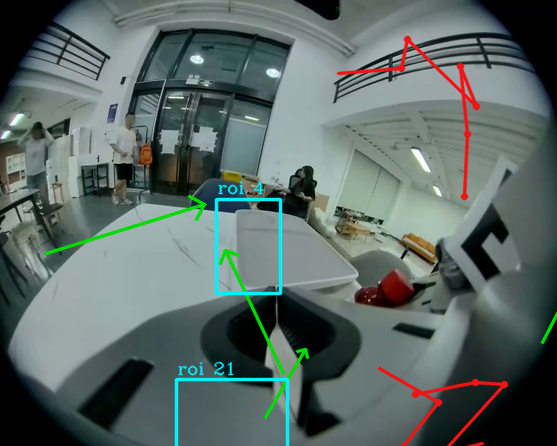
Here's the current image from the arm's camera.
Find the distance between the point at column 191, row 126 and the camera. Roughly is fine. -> Around 2.1m
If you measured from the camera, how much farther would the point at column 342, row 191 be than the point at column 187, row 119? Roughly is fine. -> Around 1.6m
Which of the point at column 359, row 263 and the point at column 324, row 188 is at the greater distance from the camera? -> The point at column 324, row 188
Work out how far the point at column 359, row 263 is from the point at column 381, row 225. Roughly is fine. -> Around 6.3m
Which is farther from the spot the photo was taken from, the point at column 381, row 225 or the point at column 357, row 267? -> The point at column 381, row 225
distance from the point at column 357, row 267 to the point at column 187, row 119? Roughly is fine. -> Around 3.6m
